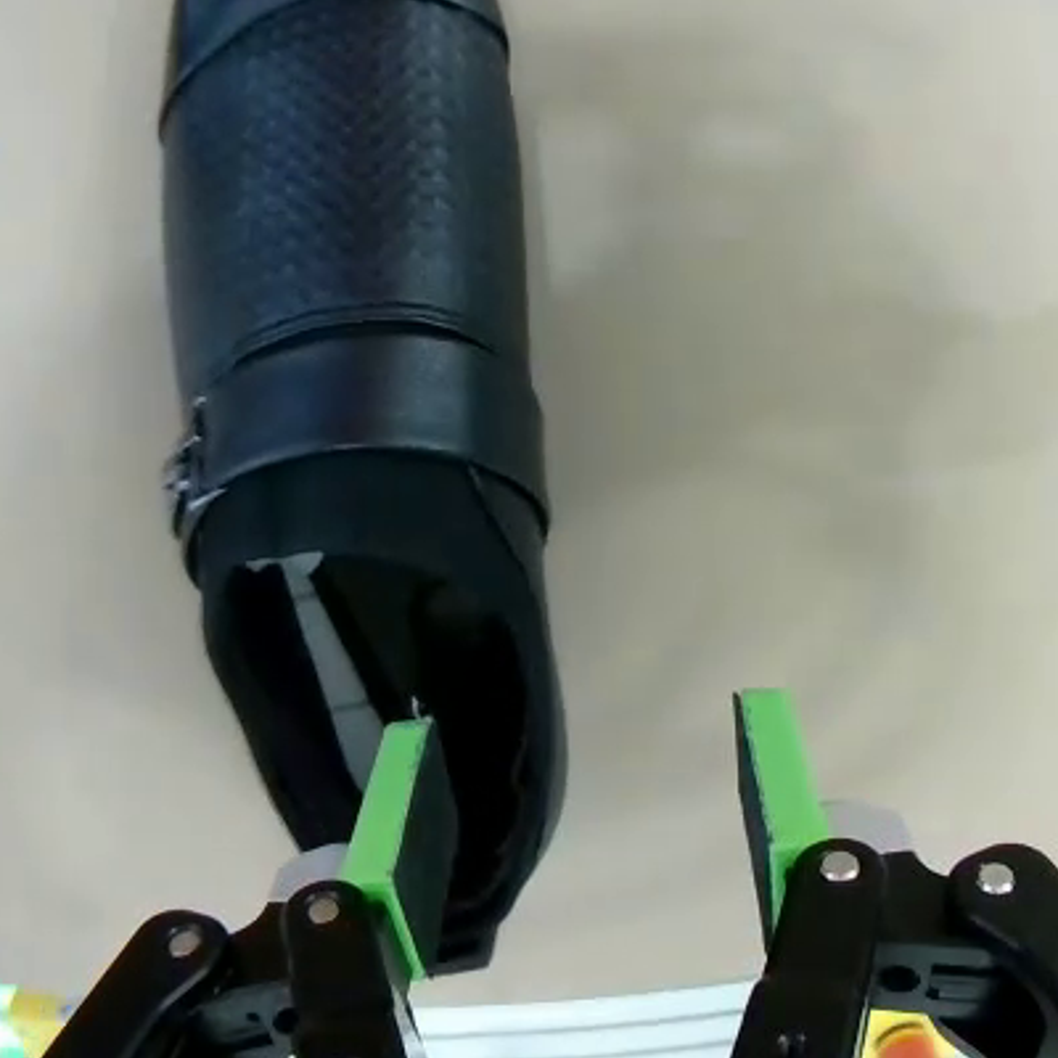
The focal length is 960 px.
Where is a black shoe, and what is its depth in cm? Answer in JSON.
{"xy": [358, 464], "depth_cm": 15.8}
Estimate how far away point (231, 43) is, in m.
0.185
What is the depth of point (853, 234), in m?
0.242
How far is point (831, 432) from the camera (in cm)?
26.0
